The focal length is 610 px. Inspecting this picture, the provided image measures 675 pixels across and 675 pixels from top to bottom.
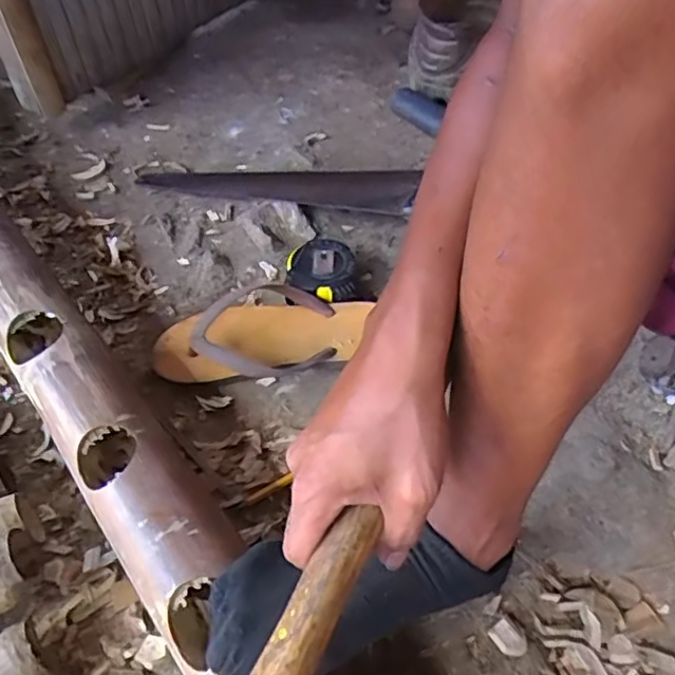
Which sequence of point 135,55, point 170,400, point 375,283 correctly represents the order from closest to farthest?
point 170,400
point 375,283
point 135,55

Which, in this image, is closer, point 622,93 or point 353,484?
point 622,93

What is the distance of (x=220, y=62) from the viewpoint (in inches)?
41.43

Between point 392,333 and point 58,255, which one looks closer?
point 392,333

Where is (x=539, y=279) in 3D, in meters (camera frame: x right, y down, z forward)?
(0.089, -0.025, 0.270)

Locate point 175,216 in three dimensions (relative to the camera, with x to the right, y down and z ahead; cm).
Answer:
(-20.9, -15.7, 79.4)

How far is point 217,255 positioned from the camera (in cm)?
72.7

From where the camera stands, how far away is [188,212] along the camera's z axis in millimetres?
799

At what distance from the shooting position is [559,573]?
0.501 metres

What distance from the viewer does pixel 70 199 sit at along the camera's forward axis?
81.7 cm

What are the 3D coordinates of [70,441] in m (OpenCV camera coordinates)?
(-0.214, 0.083, 0.491)

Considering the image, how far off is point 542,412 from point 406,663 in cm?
24.7

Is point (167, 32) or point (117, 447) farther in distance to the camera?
point (167, 32)

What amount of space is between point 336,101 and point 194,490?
28.08 inches

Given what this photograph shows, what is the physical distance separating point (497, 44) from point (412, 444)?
0.238 m

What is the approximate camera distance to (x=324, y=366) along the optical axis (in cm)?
62.3

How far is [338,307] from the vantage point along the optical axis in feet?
2.162

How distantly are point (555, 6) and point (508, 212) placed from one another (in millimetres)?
78

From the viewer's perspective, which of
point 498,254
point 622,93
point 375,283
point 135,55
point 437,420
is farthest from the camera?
point 135,55

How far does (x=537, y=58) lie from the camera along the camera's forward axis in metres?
0.214

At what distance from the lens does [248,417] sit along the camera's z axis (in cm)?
59.6

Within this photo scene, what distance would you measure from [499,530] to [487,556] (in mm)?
20

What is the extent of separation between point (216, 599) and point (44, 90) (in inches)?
31.10
